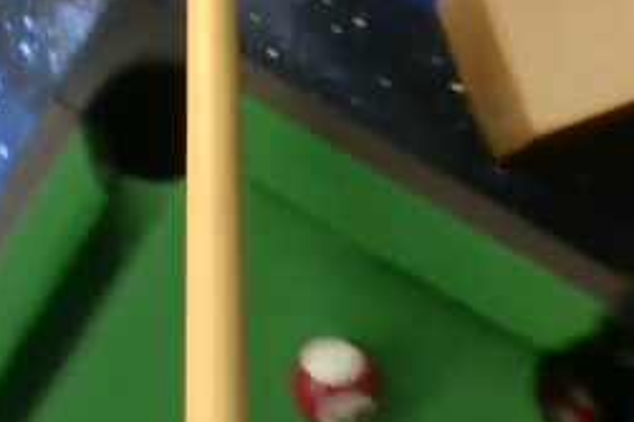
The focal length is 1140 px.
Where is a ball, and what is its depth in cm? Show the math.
Pixel: (334, 370)
Opposite edges: (291, 385), (377, 385)
Apparent span = 377 - 291 = 86 px
True span ≈ 2.2 cm
Depth = focal length * true span / apparent span = 1140 * 2.2 / 86 = 29.2 cm
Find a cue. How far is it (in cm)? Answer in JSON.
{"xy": [215, 253], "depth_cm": 18.4}
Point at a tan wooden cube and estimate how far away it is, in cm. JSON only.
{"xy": [579, 16], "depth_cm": 31.4}
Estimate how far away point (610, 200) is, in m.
0.367
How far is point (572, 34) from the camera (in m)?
0.314
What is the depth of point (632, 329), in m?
0.299
